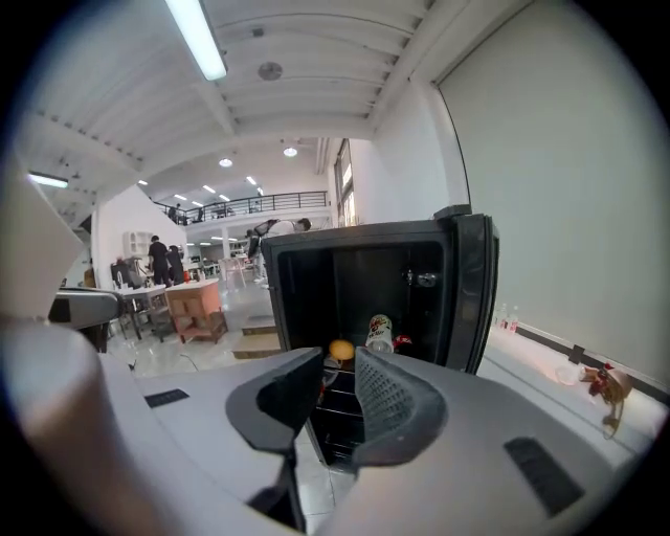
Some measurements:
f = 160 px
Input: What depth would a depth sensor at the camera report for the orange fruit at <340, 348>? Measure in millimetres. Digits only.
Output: 544
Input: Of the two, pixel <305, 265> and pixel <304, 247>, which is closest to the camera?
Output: pixel <304, 247>
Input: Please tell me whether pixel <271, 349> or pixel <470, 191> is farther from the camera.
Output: pixel <271, 349>
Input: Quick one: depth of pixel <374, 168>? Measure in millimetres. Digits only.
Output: 2368
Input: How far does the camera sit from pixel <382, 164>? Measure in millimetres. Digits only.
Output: 2066
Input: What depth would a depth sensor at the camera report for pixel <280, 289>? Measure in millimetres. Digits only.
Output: 362
